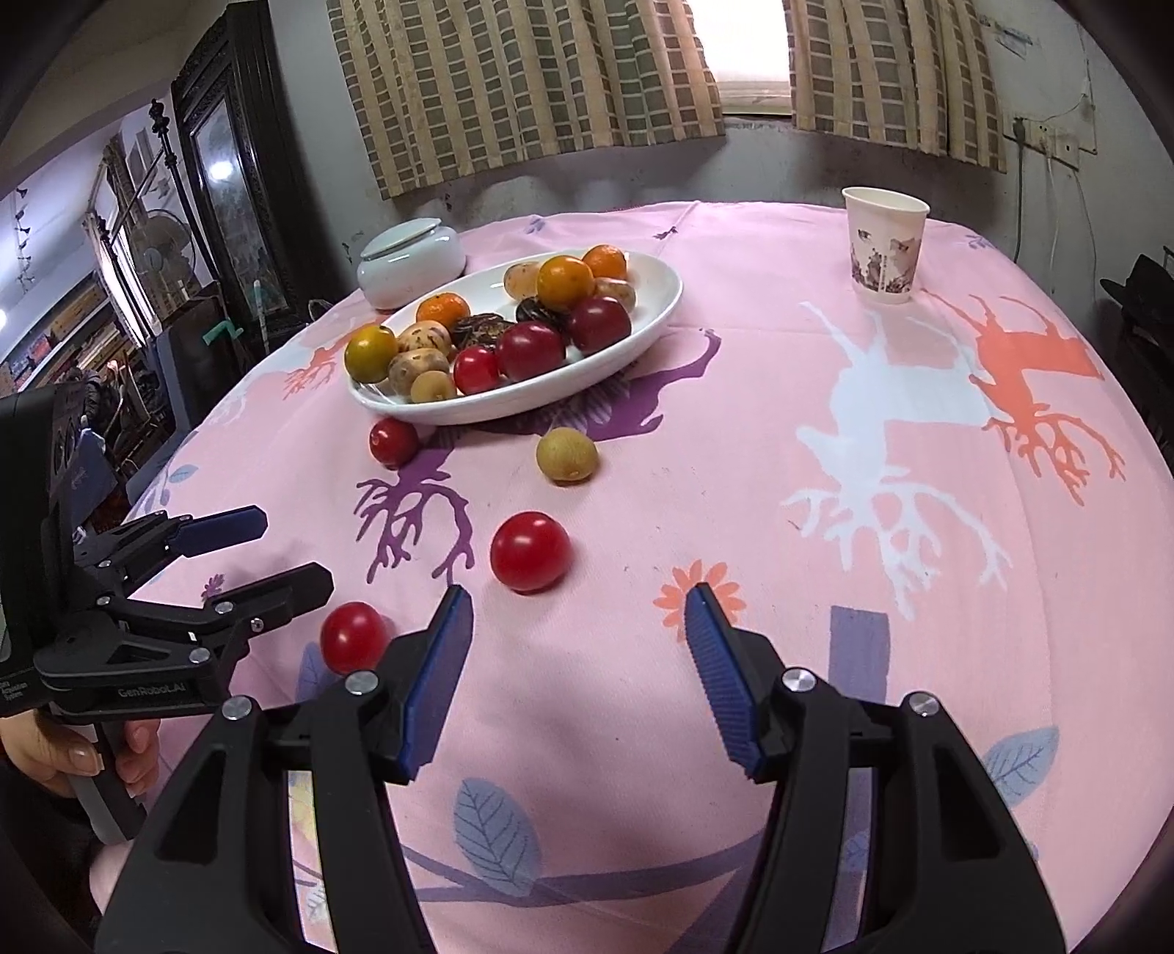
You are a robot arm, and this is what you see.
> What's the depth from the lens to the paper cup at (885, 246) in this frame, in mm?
Roughly 242 mm.
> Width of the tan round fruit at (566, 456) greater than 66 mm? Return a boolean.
False
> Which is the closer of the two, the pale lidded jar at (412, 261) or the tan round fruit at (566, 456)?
The tan round fruit.
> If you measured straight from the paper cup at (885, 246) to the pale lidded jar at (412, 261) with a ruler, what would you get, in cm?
Roughly 46.6 cm.
